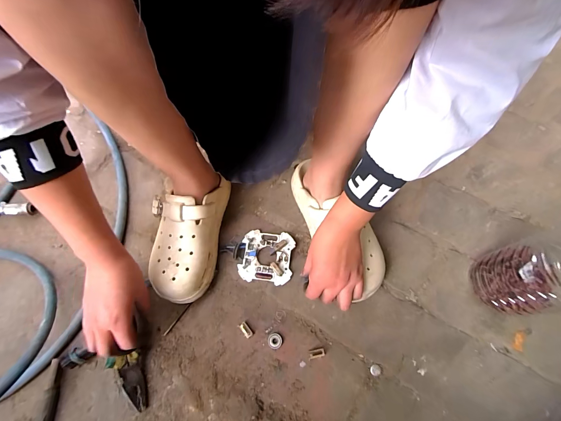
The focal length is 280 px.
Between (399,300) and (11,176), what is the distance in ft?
1.74

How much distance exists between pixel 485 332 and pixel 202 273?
44.6 cm

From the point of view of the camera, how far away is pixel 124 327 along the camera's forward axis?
13.85 inches

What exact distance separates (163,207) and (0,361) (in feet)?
1.13

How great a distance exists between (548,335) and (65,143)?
70.1 cm

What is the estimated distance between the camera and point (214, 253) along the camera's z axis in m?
0.47

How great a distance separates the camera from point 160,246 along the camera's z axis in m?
0.45

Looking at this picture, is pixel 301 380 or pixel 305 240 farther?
pixel 305 240

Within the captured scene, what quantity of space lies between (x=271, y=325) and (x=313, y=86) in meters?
0.36

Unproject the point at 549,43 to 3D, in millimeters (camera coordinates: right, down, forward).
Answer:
(213, -133, 227)

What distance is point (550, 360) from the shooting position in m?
0.42

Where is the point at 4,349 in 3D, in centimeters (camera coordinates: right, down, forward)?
(-43.1, 21.6, 43.6)

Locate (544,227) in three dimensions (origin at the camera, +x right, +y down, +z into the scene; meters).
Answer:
(0.456, 0.030, 0.492)

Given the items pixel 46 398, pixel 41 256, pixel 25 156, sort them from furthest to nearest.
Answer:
pixel 41 256 → pixel 46 398 → pixel 25 156

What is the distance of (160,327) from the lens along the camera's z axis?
450mm

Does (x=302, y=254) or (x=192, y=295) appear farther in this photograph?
(x=302, y=254)

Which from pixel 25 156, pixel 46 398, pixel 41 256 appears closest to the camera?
pixel 25 156

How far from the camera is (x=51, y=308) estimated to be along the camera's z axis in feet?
1.41

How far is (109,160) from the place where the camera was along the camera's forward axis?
0.57m

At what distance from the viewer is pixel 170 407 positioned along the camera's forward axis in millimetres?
407

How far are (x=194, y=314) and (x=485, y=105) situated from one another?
46.3 centimetres

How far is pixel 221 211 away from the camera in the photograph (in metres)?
0.51

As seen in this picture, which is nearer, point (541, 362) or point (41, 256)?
point (541, 362)
